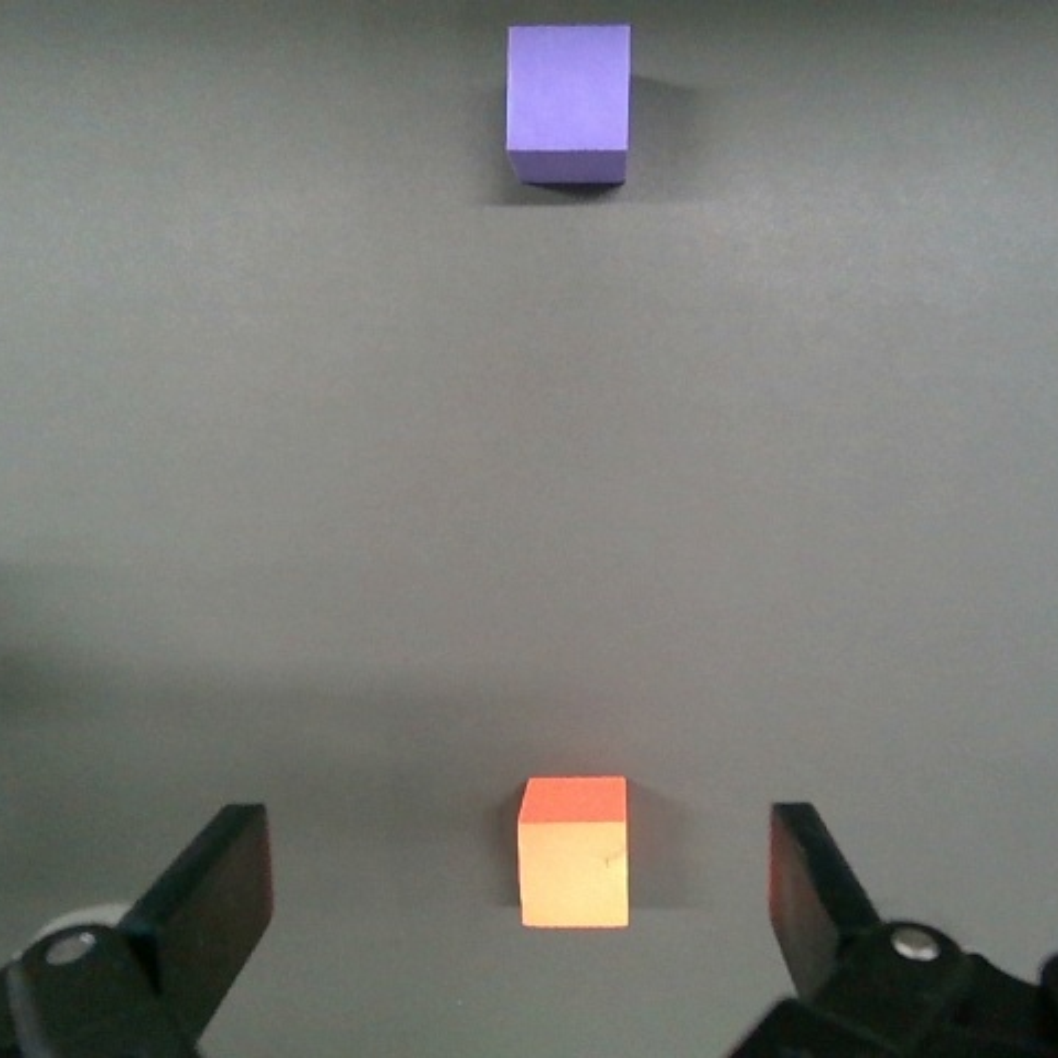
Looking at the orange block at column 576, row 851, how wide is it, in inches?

The width across the orange block at column 576, row 851 works out to 2.5 inches.

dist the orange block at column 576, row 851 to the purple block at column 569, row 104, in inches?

The real-world distance between the orange block at column 576, row 851 and the purple block at column 569, row 104 is approximately 15.5 inches.

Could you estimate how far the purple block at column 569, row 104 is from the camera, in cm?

The purple block at column 569, row 104 sits 42.1 centimeters from the camera.

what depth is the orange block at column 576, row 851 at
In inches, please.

The orange block at column 576, row 851 sits 18.6 inches from the camera.

